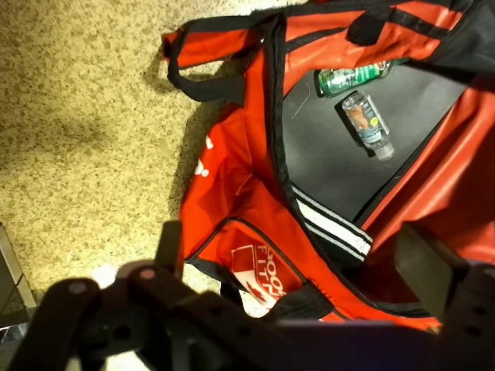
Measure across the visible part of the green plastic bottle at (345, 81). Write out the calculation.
True size ≈ 8.7 cm
Edges: (315, 85), (385, 76)
Apparent size = √((385 − 315)² + (85 − 76)²) = 71 px
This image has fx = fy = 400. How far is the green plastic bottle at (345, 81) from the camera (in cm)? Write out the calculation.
Depth = focal length × true size ÷ apparent size = 400 × 8.7 ÷ 71 = 49.0 cm
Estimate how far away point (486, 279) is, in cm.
11.4
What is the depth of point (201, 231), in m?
0.521
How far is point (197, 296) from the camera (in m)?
0.097
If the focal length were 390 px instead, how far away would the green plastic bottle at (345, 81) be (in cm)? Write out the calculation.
Depth = focal length × true size ÷ apparent size = 390 × 8.7 ÷ 71 = 47.8 cm
